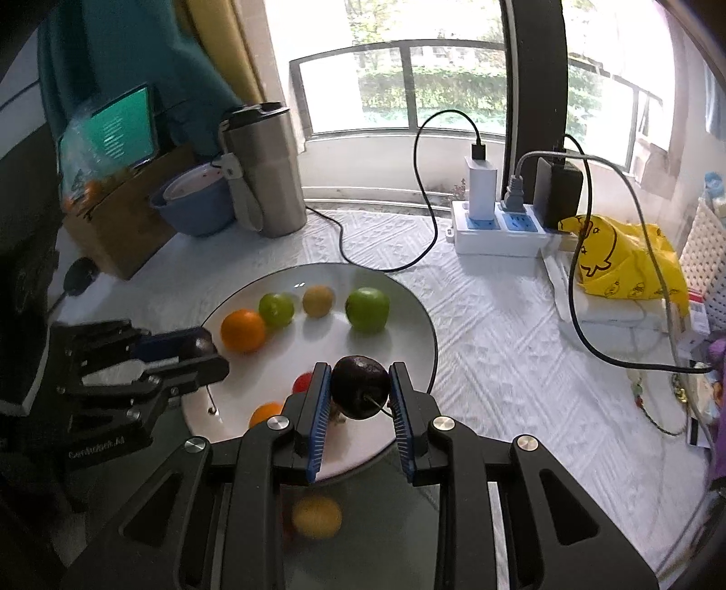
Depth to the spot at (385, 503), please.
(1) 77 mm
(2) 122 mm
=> 2
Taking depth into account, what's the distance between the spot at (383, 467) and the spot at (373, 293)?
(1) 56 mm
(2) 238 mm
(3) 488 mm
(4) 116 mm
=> 4
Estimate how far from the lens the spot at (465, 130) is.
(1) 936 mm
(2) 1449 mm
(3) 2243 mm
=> 2
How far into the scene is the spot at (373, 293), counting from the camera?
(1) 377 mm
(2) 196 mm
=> 2
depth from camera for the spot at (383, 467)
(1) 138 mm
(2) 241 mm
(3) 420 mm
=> 1
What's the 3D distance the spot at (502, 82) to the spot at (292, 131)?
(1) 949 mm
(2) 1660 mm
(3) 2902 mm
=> 2
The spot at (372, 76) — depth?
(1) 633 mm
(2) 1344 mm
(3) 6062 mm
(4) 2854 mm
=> 2
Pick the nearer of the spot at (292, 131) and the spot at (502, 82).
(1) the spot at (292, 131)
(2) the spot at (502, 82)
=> 1
